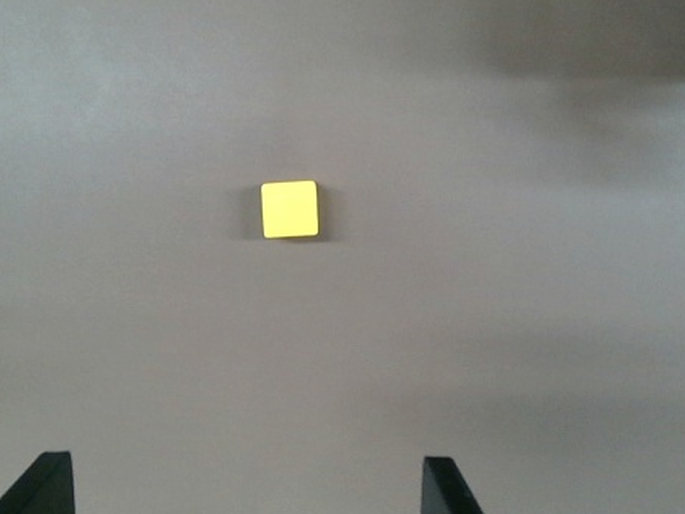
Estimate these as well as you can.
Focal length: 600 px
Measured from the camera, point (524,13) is 57.4 centimetres away.
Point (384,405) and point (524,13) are 40.9 centimetres apart.
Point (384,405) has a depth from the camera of 62.3 centimetres.
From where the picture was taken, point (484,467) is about 63.7 centimetres away.
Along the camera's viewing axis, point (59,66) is 56.0 centimetres out.
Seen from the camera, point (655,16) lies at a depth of 58.1 centimetres.
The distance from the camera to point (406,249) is 60.2 centimetres.
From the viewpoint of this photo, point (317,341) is 61.1 centimetres away.
